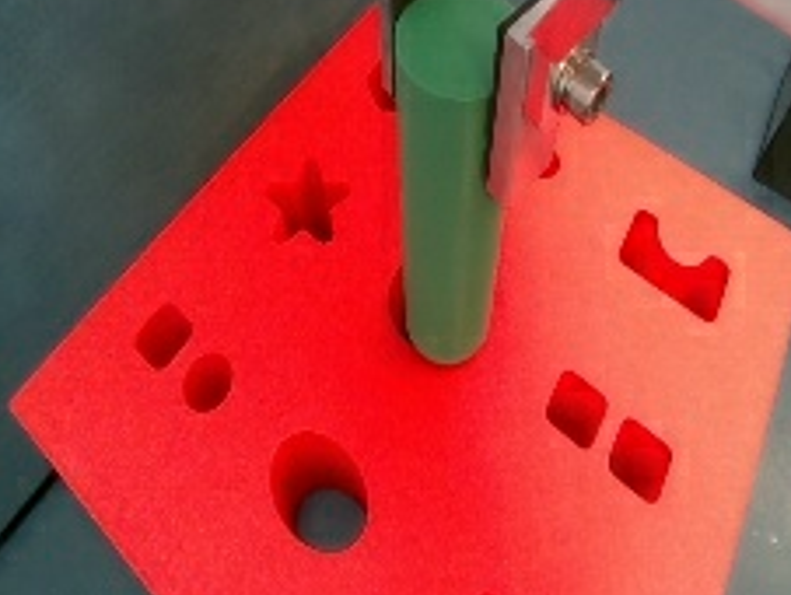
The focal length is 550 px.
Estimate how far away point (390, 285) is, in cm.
22.3
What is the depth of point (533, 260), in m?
0.229
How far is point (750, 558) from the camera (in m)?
0.224
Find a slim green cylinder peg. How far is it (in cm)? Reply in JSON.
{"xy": [446, 43], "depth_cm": 12.8}
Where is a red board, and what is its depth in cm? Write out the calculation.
Position in the image: (575, 491)
Edge pixels: (134, 270), (736, 536)
Size in pixels = √((736 − 134)² + (536 − 270)²) = 658 px
Physical size ≈ 23.6 cm
Distance = focal length × physical size / size in pixels = 550 × 23.6 / 658 = 19.7 cm
